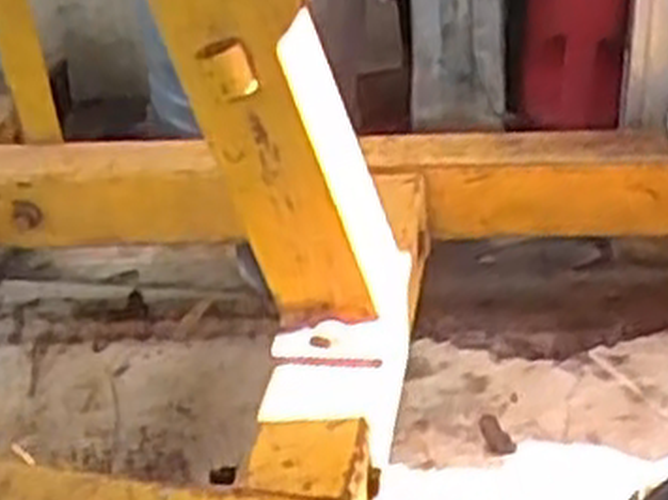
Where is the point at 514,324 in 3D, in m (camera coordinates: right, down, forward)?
(0.158, 0.065, 1.045)

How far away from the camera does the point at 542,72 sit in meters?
1.123

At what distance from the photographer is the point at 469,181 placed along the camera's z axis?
96.3 centimetres

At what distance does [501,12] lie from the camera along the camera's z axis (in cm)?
111.6

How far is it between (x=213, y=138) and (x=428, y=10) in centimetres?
42.8

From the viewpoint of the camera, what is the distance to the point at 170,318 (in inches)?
43.99

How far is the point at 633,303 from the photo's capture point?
104.3 centimetres

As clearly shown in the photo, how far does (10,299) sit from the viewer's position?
1.123 metres

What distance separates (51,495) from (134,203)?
0.374 metres

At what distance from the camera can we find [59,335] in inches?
43.37

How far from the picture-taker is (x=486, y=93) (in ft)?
3.801

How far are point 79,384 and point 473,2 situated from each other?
488 mm

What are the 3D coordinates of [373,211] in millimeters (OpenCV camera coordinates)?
(27, -26, 813)

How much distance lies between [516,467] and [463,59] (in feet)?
1.324

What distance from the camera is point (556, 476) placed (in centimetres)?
91.3

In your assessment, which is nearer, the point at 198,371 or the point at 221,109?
the point at 221,109

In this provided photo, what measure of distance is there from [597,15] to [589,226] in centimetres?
21.7

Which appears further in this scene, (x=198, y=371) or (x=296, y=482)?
(x=198, y=371)

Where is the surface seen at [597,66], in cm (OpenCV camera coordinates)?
(24.8, -17.3, 111.8)

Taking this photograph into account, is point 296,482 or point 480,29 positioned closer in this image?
point 296,482

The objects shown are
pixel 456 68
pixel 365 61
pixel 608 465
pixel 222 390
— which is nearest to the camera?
pixel 608 465

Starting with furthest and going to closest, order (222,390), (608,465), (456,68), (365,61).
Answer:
(365,61) > (456,68) > (222,390) > (608,465)

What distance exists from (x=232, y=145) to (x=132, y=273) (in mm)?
486
